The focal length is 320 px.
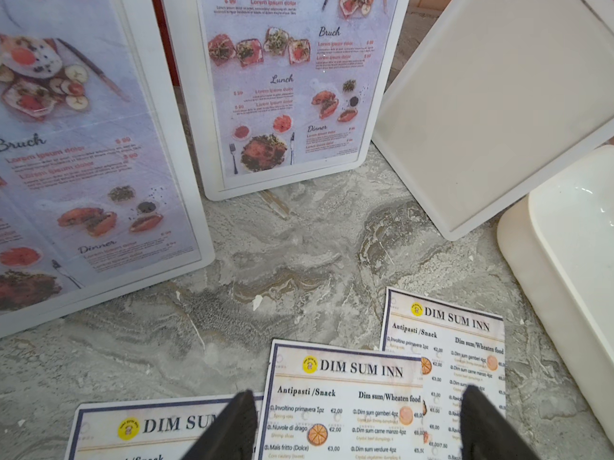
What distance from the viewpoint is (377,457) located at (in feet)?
0.86

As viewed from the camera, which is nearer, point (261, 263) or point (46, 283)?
point (46, 283)

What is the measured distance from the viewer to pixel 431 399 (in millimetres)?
283

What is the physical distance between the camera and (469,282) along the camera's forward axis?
330 mm

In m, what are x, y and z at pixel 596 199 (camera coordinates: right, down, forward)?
(0.410, -0.040, 0.394)

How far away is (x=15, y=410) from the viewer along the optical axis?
24.2 centimetres

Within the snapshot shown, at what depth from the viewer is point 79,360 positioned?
0.841 ft

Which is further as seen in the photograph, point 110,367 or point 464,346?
point 464,346

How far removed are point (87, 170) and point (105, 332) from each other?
132mm

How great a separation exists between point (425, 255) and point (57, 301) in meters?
0.30

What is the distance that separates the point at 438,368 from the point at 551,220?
252 mm

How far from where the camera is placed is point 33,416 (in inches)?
9.55

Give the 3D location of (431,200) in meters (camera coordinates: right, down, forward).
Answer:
(0.139, -0.031, 0.337)

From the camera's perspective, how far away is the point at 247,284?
292 millimetres

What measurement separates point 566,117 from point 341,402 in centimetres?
28.3

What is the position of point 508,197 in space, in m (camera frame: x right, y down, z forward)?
(0.191, -0.029, 0.276)

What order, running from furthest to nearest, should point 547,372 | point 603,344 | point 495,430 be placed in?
point 547,372, point 603,344, point 495,430

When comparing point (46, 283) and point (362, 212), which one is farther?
point (362, 212)

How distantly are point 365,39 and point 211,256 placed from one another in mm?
203

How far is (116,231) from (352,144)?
206 millimetres

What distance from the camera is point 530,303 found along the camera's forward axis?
0.33 m

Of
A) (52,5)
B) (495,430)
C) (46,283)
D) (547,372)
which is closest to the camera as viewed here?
(495,430)

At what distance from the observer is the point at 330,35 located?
0.749 feet
